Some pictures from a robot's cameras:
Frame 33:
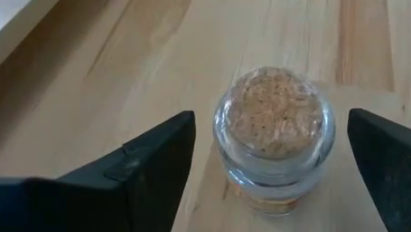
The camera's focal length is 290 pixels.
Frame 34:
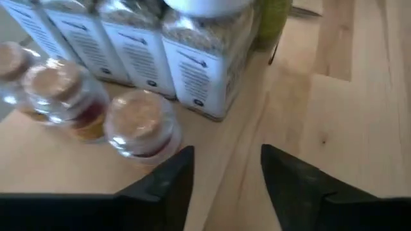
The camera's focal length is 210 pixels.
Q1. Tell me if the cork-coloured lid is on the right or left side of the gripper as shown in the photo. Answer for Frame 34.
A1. left

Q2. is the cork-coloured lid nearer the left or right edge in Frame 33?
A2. right

